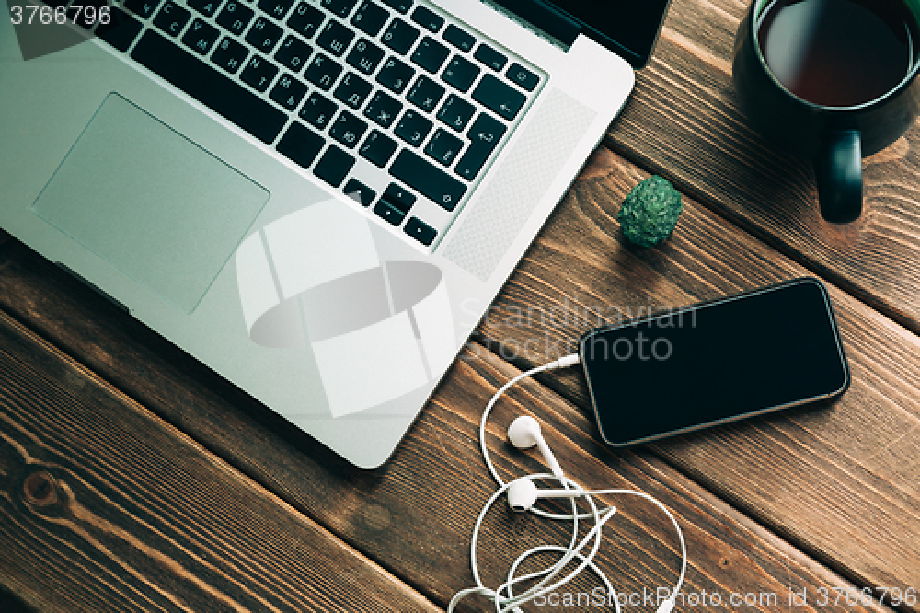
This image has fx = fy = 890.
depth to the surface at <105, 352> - 51.1 centimeters
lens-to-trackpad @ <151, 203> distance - 48.0 centimeters
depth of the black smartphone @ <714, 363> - 48.3 centimeters
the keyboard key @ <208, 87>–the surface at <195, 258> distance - 9.3 centimeters
